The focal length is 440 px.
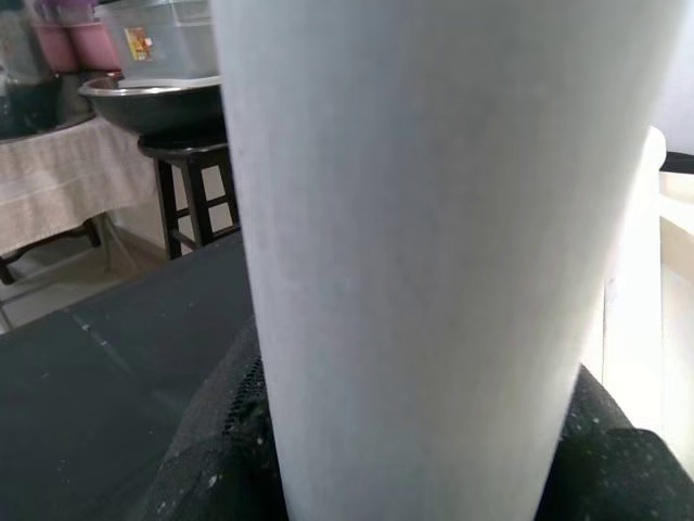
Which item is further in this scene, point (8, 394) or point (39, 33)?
point (39, 33)

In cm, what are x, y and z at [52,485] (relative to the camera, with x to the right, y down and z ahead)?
(-15.4, 11.6, 22.4)

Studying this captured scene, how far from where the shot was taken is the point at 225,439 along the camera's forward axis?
0.060m

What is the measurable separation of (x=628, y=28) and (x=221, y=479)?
0.067 m

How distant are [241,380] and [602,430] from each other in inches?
2.10

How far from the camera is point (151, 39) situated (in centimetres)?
79.6

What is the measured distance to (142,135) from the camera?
90.8 centimetres

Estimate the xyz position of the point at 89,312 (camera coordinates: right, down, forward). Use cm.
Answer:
(-21.1, 4.3, 34.9)

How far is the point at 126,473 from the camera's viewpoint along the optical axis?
22.6 cm

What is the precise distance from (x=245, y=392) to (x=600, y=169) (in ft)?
0.180

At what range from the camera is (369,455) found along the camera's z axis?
0.055 meters

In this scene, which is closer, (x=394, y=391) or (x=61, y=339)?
(x=394, y=391)

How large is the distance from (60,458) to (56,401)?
4.8 cm

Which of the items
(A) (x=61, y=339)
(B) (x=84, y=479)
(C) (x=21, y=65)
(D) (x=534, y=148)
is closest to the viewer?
(D) (x=534, y=148)

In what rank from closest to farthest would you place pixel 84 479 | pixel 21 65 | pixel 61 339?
pixel 84 479
pixel 61 339
pixel 21 65

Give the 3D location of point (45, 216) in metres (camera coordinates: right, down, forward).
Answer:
(-0.659, -0.092, 0.931)

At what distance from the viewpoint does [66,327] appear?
335mm

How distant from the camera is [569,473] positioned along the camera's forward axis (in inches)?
2.40

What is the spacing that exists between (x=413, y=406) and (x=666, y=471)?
0.036 m

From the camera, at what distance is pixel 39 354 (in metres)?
0.310

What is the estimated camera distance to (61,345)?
31.7 cm

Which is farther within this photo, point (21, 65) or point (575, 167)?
point (21, 65)
